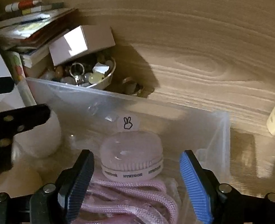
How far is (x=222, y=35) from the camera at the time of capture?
7.88 inches

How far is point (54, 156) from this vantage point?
0.207 metres

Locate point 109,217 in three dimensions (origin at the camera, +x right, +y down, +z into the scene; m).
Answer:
(-0.024, 0.095, 0.135)

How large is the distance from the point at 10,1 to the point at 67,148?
345mm

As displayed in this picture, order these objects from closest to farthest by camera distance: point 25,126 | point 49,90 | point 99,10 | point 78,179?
point 78,179
point 25,126
point 49,90
point 99,10

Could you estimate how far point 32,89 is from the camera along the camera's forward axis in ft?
0.711

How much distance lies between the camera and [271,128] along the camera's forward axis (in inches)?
8.48

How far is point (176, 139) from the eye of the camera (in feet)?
0.615

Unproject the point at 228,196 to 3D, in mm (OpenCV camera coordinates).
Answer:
(42, 39, 66)

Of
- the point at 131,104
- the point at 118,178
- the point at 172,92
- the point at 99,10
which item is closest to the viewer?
the point at 118,178

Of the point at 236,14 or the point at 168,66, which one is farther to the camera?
the point at 168,66

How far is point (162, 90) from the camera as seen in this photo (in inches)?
11.48

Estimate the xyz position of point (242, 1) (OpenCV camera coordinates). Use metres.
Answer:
(0.131, -0.136, 0.157)

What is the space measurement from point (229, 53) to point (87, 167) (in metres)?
0.228

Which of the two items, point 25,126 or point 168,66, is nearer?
point 25,126

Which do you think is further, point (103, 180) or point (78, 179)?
point (103, 180)

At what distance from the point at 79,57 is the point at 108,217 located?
20.4 cm

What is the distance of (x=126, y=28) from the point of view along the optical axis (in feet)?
0.792

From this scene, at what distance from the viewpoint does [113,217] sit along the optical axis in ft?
0.446

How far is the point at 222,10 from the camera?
17.7 centimetres

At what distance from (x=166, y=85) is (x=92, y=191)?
0.201 metres

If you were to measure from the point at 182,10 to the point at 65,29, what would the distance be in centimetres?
18.4

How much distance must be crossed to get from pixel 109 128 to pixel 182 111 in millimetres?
108
